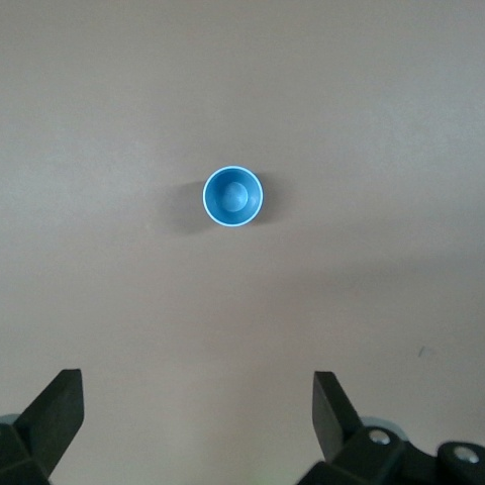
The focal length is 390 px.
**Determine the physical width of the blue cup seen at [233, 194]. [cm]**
9 centimeters

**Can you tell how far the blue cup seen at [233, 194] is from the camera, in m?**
0.59 meters

